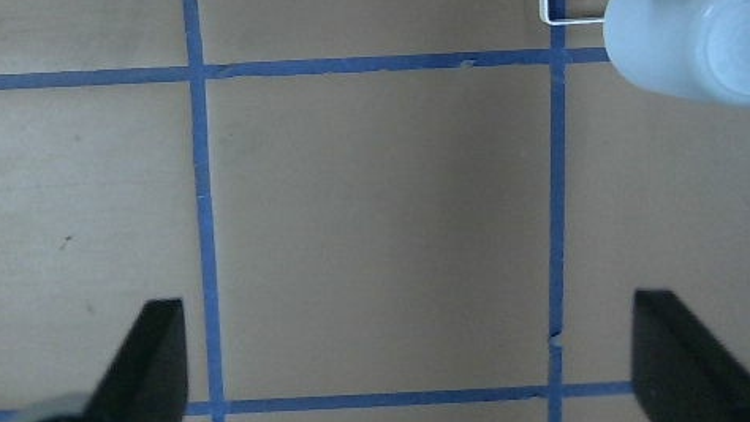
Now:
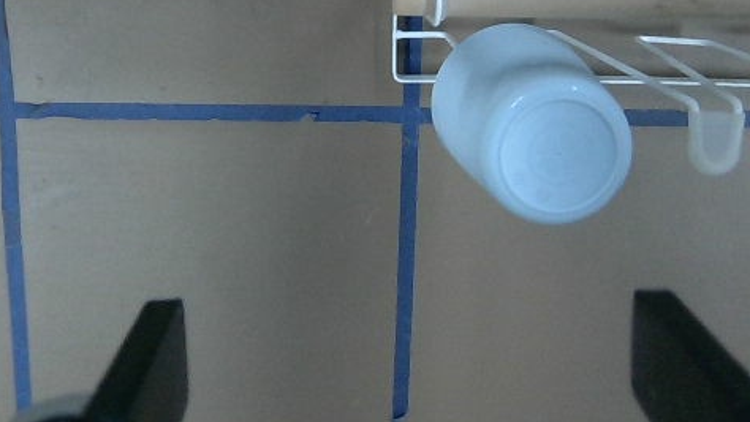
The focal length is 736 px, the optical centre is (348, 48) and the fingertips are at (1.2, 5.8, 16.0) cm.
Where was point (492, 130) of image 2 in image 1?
[697, 28]
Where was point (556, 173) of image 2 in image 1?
out of view
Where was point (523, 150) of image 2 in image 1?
[726, 43]
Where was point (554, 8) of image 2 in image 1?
out of view
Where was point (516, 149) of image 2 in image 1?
[720, 42]
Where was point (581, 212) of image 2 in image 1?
out of view
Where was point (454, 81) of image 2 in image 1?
[635, 1]
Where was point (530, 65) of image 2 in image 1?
out of view
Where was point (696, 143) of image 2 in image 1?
out of view
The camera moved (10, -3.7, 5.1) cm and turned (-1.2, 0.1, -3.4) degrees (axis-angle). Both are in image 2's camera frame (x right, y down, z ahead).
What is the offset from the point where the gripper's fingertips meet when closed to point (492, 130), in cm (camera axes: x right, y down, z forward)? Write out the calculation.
In image 1: (697, 28)
Lens distortion: small
Without the rotation = (697, 28) rotated by (1.2, -0.1, 3.4) degrees = (697, 33)
Parallax in x = 697 - 492 = 205 px
Pixels from centre = 697 - 348 = 349 px
Depth = (focal length * move right - pixels from centre * move ahead) / parallax = (736 * 10 - 349 * 5.1) / 205 = (7360 - 1779.9) / 205 = 5580.1 / 205 = 27.2 cm
Right of the camera = (x - centre x) * depth / focal length = (492 - 348) * 27.2 / 736 = 5.3 cm
Down from the camera = (y - centre y) * depth / focal length = (130 - 48) * 27.2 / 736 = 3.0 cm
From the fingertips = (right, down, depth) - fingertips = (5.3, 3.0, 27.2) - (1.2, 5.8, 16.0) = (4.1, -2.8, 11.2) cm
Between the fingers? no
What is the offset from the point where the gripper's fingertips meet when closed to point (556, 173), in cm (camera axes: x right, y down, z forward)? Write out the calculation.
In image 1: out of view, so can't triangulate
Depth: about 27.3 cm
Right of the camera = (x - centre x) * depth / focal length = (556 - 348) * 27.3 / 736 = 7.7 cm
Down from the camera = (y - centre y) * depth / focal length = (173 - 48) * 27.3 / 736 = 4.6 cm
From the fingertips = (right, down, depth) - fingertips = (7.7, 4.6, 27.3) - (1.2, 5.8, 16.0) = (6.5, -1.2, 11.3) cm
Between the fingers? no
